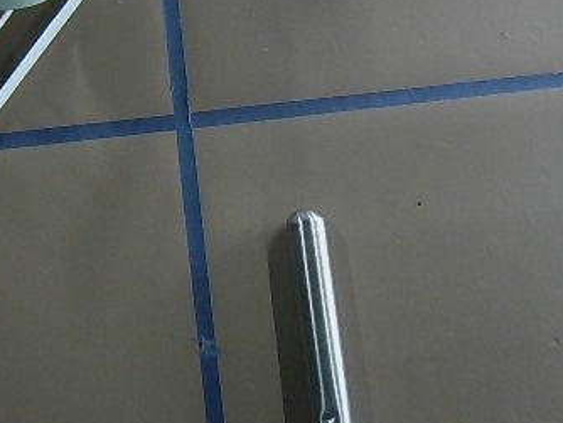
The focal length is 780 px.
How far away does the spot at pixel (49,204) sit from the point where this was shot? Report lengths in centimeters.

46.4 centimeters

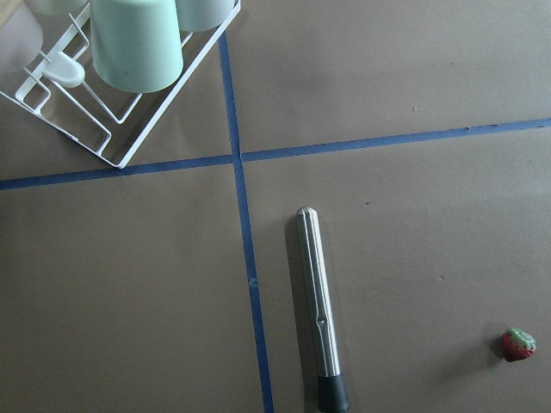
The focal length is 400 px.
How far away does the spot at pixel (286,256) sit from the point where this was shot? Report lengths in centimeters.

42.8 centimeters

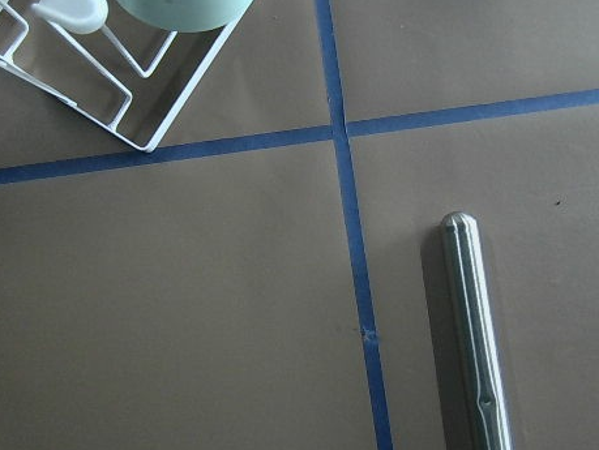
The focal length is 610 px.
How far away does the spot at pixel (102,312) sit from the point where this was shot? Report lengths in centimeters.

38.9 centimeters

